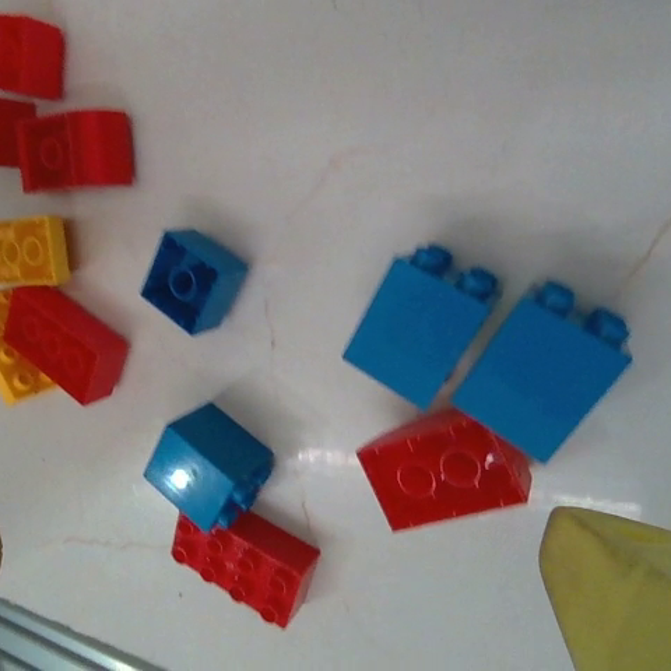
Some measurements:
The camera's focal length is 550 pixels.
Question: Is the robot hand farther left than the blue lego at (552, 359)?
Answer: yep

Question: Consider the blue lego at (552, 359). Is the blue brick at (196, 278) to its right or its left in the image?
Answer: left

Question: Assess: does a 32 centimetres forward motion of the gripper leave the fingertips short of the blue brick at (196, 278)?
Answer: nope

